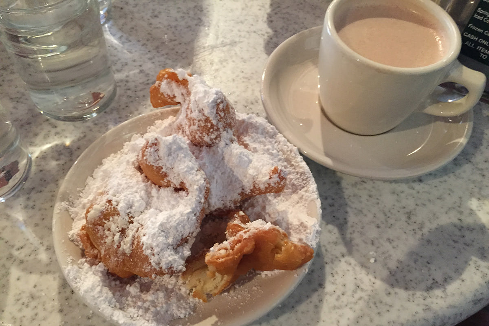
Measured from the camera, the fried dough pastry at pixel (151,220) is 27.0 centimetres away.
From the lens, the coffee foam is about 34.5 centimetres away.
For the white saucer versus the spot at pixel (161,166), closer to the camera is the spot at pixel (161,166).
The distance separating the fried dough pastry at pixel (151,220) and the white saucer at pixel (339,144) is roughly 15.1 centimetres.
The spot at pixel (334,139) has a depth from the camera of 35.9 centimetres.
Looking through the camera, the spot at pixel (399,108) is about 33.8 centimetres away.
